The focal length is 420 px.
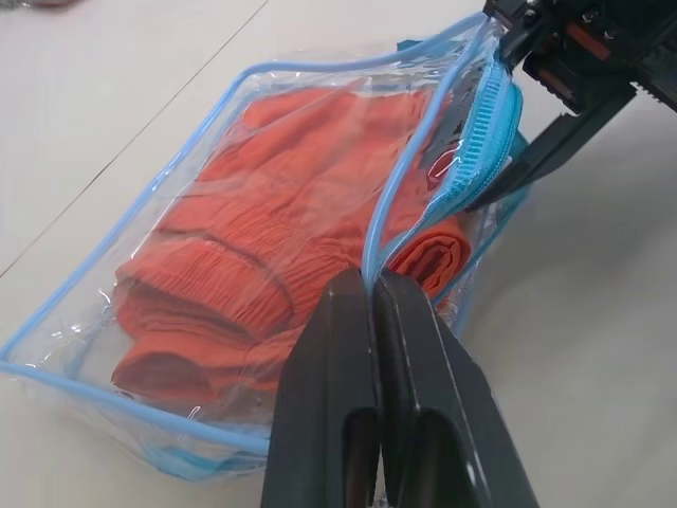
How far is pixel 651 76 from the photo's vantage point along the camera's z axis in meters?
0.148

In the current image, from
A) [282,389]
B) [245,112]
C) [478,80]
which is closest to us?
[282,389]

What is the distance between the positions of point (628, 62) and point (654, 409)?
0.131 metres

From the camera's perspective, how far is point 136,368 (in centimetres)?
16.8

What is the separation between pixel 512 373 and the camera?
0.574ft

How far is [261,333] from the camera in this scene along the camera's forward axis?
15.0 centimetres

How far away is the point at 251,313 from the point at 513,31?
0.483 ft

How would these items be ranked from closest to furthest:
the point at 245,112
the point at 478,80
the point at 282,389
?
the point at 282,389
the point at 478,80
the point at 245,112

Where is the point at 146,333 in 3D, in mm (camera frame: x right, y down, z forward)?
(-80, 33, 173)

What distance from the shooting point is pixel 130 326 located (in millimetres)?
182

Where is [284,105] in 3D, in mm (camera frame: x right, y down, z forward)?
(-30, -83, 229)

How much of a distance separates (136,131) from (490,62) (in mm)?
303

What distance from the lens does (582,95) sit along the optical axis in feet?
0.535

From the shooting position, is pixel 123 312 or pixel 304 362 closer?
pixel 304 362

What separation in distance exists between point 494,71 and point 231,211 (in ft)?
0.405

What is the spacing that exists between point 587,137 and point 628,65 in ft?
0.092

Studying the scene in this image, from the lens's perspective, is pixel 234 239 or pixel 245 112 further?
pixel 245 112

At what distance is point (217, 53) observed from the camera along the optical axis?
0.398 metres

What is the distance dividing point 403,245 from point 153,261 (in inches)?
5.07

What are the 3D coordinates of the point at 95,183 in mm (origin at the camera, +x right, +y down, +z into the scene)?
(-188, -56, 321)

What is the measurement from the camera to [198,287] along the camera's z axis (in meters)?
0.166

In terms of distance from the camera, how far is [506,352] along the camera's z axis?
18.0cm
